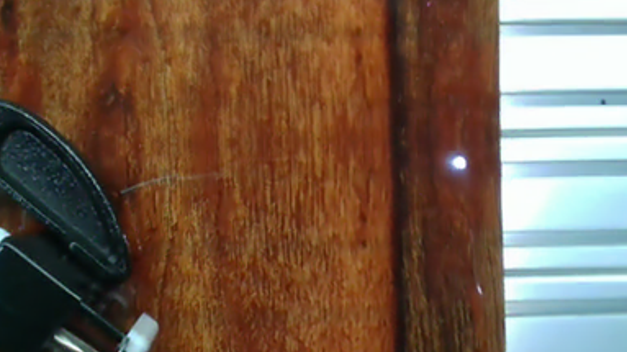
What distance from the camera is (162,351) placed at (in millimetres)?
403

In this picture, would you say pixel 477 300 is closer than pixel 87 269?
No

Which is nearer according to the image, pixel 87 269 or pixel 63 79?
pixel 87 269

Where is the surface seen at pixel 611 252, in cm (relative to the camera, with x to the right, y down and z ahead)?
(16.7, 4.4, 42.8)

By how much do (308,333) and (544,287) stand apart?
13.5 centimetres

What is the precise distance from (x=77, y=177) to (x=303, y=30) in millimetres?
146

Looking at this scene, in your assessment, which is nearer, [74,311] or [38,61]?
[74,311]

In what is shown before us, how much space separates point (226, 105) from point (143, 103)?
46 mm

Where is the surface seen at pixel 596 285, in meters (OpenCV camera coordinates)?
(0.159, 0.062, 0.427)

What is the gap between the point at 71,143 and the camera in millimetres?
400

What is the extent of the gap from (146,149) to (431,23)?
0.172 meters

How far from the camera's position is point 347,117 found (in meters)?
0.414

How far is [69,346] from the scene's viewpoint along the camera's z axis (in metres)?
0.322

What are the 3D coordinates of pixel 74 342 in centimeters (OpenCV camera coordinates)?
(-10.7, 7.5, 32.2)

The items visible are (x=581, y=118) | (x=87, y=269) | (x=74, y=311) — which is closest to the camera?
(x=74, y=311)

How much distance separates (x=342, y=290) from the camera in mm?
413

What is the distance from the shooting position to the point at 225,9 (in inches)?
16.12

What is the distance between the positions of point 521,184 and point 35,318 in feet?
0.878

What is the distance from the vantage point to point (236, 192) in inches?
16.04

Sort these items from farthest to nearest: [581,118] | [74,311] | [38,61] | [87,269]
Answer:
[581,118] > [38,61] > [87,269] > [74,311]

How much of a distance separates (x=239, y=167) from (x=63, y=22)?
124 millimetres

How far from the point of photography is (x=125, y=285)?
0.401 metres

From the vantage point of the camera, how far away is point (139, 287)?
402 mm
